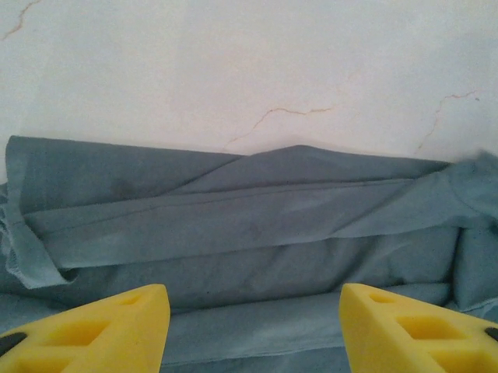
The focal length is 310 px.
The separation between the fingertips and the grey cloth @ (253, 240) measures 173 mm.
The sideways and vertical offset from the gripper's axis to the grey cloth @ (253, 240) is 1 mm to the right and 86 mm down.
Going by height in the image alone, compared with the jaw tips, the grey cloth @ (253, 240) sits higher.
